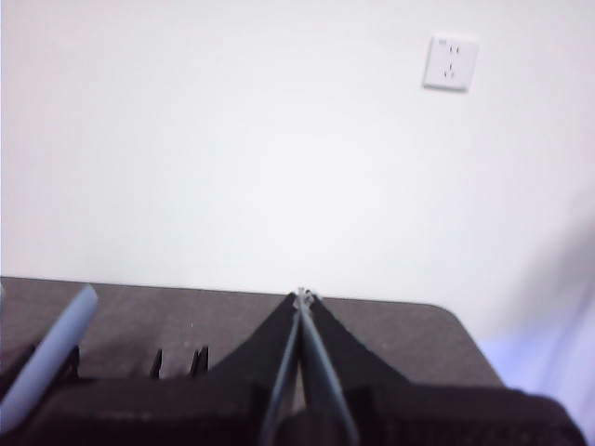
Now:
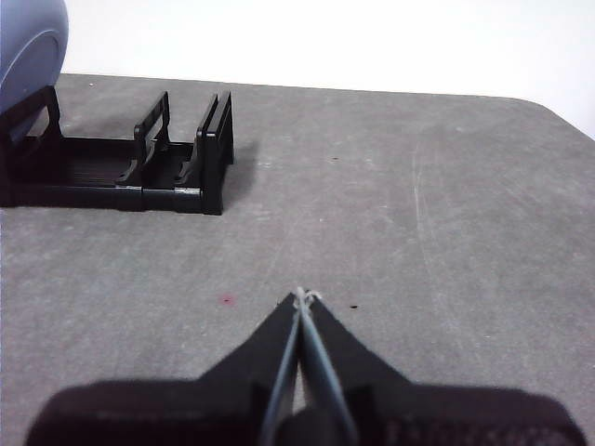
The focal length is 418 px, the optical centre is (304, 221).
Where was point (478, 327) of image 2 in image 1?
out of view
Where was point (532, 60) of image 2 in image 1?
[447, 281]
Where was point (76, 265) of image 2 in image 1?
out of view
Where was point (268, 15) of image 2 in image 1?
[246, 244]
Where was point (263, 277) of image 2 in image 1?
out of view
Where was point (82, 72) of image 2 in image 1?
[93, 278]
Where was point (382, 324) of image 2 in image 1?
out of view
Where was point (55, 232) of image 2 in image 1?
out of view
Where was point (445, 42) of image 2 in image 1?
[381, 266]
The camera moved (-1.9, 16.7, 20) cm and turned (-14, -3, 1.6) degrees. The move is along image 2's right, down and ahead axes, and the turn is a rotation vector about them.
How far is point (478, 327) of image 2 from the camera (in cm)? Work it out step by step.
Same point in image 1: out of view, so can't triangulate
Estimated depth ≈ 28.6 cm
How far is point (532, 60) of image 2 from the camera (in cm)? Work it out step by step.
Same point in image 1: (447, 281)
Lens distortion: small
Without the rotation = (447, 281) rotated by (14, 3, -1.6) degrees = (472, 174)
Shift in y = 174 − 60 = 114 px
Pixels from centre = 174 − 221 = -47 px
Depth = (focal length × move down − pixels from centre × move ahead) ÷ shift = (418 × 16.7 − (-47) × 20) ÷ 114 = (6980.6 − (-940)) ÷ 114 = 7920.6 ÷ 114 = 69.5 cm
